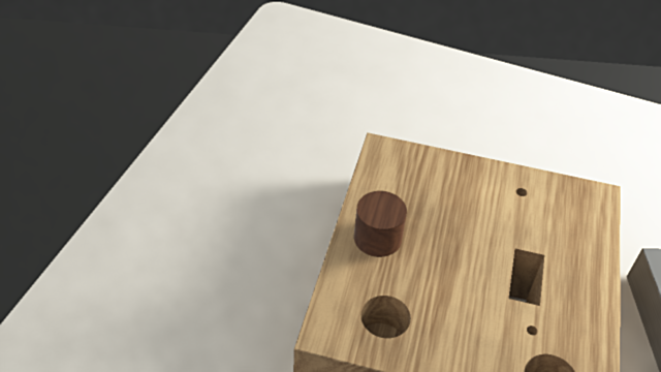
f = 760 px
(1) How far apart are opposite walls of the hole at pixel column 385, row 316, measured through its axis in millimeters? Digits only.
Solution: 29
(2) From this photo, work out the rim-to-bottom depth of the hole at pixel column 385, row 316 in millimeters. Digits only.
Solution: 30
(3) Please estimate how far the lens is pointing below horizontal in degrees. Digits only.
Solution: 48
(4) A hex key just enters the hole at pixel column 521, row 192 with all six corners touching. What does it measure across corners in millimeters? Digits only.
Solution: 8
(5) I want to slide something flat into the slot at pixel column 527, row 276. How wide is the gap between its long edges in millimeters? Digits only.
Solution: 19
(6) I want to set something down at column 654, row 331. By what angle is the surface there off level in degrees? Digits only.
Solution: 90
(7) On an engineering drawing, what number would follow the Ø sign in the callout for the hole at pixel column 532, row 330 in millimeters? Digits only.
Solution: 6
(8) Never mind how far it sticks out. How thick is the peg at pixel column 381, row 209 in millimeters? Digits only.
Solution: 30
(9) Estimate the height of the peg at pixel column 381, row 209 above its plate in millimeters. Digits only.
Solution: 27
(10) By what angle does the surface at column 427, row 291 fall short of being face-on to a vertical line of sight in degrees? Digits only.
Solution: 0
